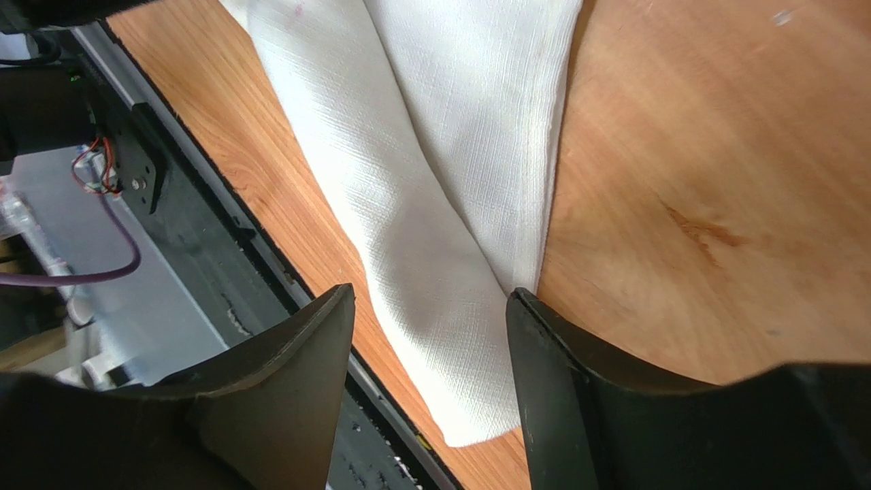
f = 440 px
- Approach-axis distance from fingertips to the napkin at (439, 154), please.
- The approach-axis offset between the TCP and the napkin at (439, 154) is 2.5 in.
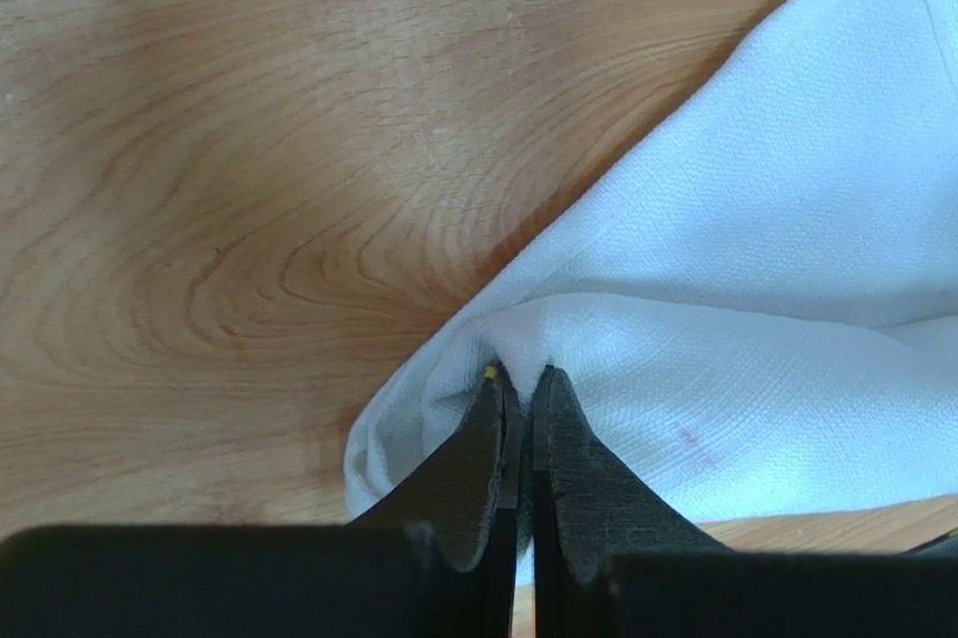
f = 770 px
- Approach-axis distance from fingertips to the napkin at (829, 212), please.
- The approach-axis offset between the TCP and the napkin at (829, 212) is 1.9 in.
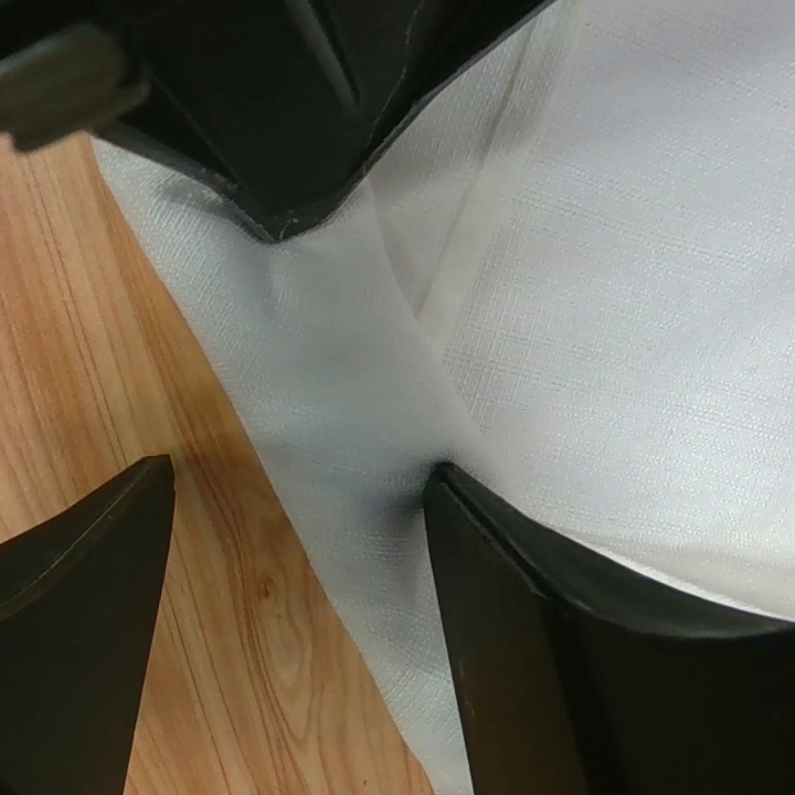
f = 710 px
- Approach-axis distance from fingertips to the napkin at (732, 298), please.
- The approach-axis offset between the TCP and the napkin at (732, 298) is 1.8 in.
